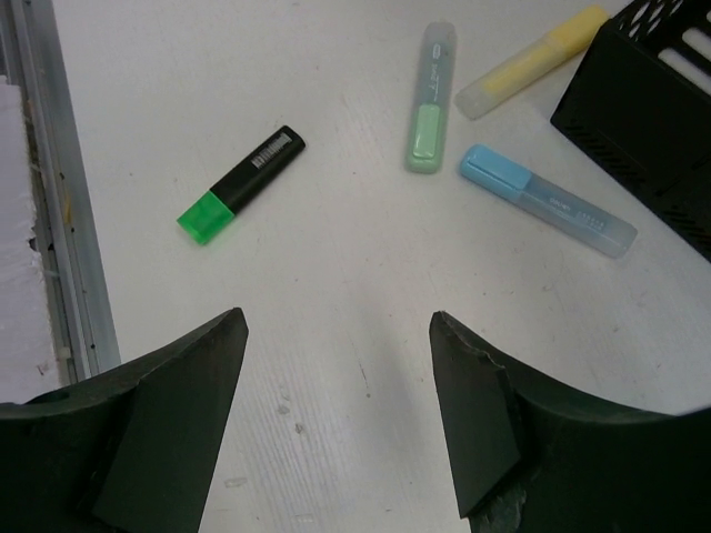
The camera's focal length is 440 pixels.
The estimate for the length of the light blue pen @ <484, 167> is 12 cm.
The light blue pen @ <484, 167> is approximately 2 cm in width.
